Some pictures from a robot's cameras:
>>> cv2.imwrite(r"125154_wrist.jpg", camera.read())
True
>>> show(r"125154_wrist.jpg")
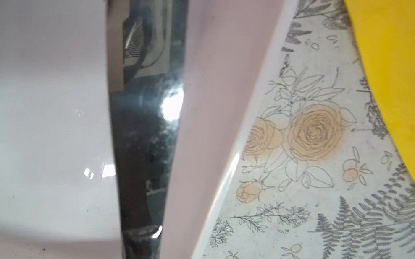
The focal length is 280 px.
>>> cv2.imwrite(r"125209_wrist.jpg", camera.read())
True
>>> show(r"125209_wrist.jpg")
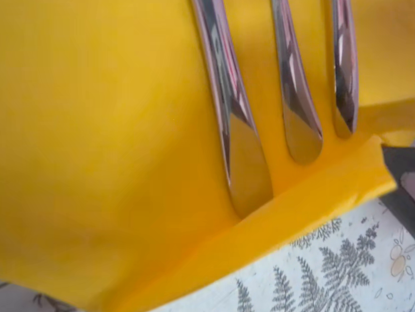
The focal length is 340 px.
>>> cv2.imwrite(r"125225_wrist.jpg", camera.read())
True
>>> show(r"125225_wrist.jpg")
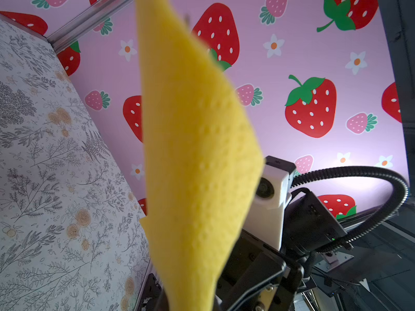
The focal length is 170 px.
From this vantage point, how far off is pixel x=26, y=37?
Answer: 0.417 meters
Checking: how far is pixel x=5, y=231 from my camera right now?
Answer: 0.219 meters
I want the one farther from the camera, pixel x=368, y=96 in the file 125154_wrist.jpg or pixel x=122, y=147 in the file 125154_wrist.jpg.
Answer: pixel x=368, y=96 in the file 125154_wrist.jpg
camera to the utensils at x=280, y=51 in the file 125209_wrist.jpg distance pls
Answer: 0.120 meters
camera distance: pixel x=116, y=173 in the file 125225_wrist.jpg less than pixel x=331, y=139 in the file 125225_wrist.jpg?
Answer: yes
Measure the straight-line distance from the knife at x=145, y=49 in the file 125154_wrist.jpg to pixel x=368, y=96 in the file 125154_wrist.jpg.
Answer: 0.195 meters
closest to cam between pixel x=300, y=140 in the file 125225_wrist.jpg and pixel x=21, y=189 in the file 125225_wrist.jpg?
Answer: pixel x=21, y=189 in the file 125225_wrist.jpg
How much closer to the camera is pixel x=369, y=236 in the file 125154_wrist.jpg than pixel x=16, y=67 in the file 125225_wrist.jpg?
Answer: 0.097 meters
